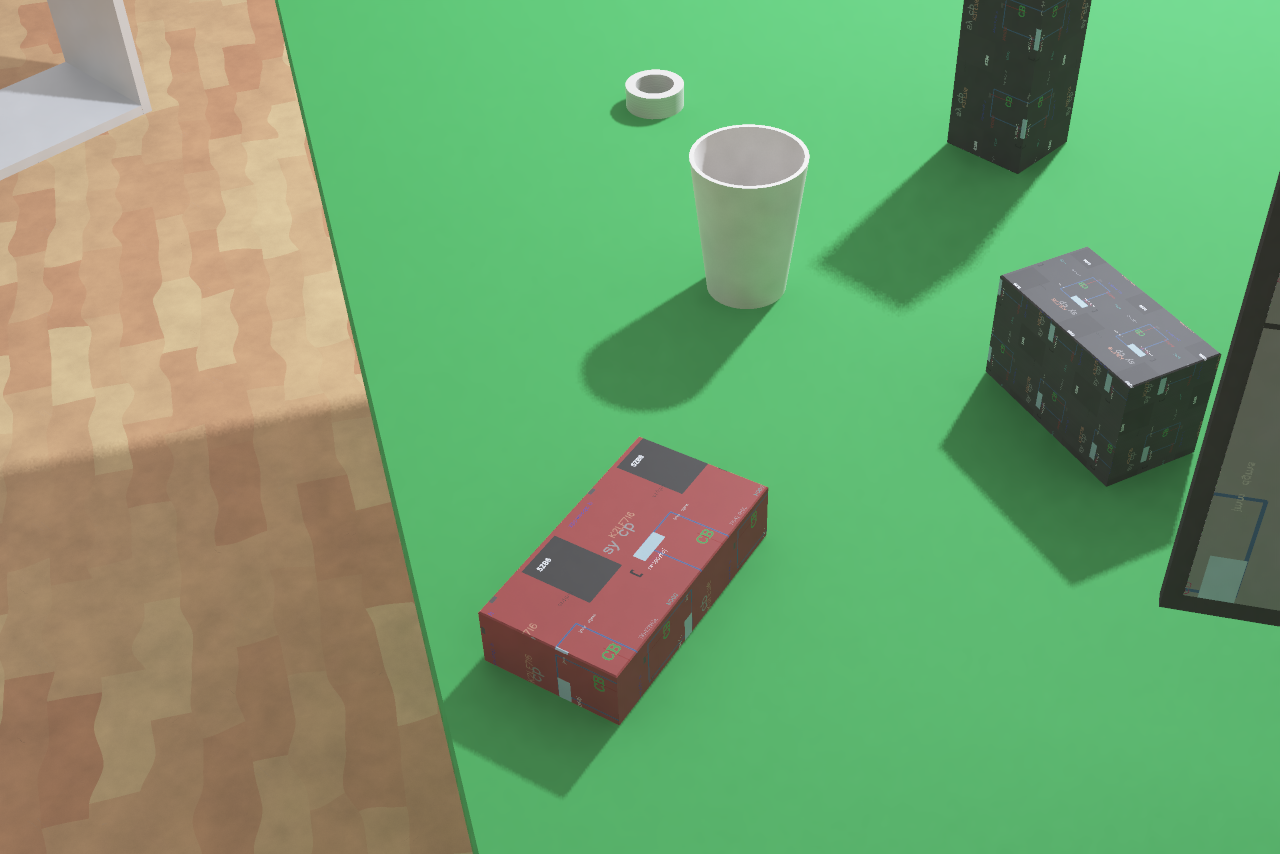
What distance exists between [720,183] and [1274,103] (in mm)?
544

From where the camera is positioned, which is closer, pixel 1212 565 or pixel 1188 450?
pixel 1212 565

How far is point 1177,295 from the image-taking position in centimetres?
108.7

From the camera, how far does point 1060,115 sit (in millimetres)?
1210

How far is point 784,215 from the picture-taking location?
103.6cm

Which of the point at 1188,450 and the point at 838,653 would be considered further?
the point at 1188,450

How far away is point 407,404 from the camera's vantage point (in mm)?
1022

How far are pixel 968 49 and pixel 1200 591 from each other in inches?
22.91

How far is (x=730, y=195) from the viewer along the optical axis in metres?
1.017

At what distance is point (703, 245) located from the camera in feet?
3.521

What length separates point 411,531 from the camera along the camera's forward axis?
934mm

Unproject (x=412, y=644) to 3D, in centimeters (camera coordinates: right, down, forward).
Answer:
(-24.9, 23.8, 170.9)

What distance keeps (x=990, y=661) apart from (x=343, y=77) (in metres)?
0.797

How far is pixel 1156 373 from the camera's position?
2.960ft

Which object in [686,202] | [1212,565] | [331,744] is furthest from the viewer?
[331,744]

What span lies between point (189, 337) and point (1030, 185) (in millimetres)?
1308

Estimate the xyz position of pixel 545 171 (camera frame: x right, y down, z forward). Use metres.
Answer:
(-0.074, -0.201, 1.229)

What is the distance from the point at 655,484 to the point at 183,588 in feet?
3.407

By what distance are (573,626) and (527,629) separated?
0.079 feet

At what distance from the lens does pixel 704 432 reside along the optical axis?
0.993 meters

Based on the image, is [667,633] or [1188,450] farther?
[1188,450]

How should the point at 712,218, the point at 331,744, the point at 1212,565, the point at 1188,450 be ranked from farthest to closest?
the point at 331,744 > the point at 712,218 > the point at 1188,450 > the point at 1212,565

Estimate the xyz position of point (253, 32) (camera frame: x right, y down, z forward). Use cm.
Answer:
(-69.0, -70.4, 279.2)
